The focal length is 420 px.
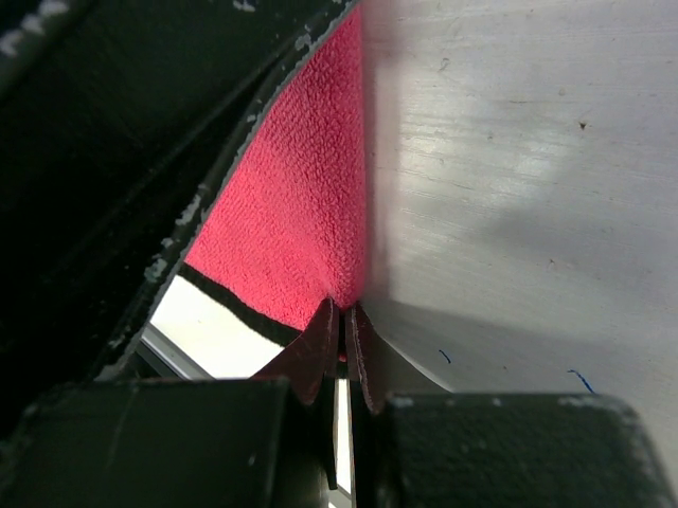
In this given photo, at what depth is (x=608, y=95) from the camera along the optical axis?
7.3 cm

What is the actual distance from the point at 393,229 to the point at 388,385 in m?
0.055

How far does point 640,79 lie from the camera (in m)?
0.070

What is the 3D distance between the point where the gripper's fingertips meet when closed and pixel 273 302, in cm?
3.2

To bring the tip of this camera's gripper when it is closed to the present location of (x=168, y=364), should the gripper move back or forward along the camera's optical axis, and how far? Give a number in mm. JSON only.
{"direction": "forward", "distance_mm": 223}

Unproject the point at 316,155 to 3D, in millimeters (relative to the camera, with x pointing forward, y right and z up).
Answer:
(114, -9, 29)

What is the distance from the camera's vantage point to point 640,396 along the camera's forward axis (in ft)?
0.300

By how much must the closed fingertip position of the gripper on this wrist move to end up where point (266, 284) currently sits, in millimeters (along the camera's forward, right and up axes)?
(14, -30, 9)

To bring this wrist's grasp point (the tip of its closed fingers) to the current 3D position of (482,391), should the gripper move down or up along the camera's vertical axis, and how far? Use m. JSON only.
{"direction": "down", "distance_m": 0.021}

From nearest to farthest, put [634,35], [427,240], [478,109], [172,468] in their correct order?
[172,468] < [634,35] < [478,109] < [427,240]

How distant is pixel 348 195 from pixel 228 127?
0.060m

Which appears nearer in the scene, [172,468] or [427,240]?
[172,468]

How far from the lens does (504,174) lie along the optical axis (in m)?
0.093

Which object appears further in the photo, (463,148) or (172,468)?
(463,148)

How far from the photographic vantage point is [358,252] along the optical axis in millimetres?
129

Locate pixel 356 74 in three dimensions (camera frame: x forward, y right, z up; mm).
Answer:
(105, 2, 47)

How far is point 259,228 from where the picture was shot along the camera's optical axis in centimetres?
15.1

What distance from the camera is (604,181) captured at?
0.261 feet

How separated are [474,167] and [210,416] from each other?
83mm

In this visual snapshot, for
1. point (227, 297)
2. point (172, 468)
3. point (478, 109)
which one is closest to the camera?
point (172, 468)

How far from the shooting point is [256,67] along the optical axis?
0.199 feet

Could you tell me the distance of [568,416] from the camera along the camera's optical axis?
1.27 inches

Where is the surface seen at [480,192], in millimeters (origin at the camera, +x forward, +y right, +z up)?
(98, 31, 16)

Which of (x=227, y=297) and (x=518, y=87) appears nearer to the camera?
(x=518, y=87)

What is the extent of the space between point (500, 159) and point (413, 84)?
28 millimetres

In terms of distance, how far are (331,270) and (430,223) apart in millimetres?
37

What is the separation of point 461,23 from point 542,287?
61mm
